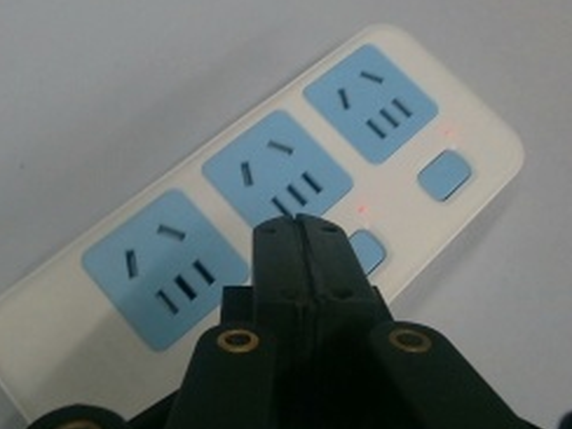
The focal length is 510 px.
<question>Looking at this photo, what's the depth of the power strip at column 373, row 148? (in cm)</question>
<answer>Roughly 16cm.</answer>
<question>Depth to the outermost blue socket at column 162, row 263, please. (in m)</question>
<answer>Roughly 0.14m.</answer>
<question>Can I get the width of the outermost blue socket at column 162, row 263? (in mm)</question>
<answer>Roughly 33mm.</answer>
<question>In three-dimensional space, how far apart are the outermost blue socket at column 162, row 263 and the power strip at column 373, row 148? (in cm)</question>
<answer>Roughly 7cm.</answer>
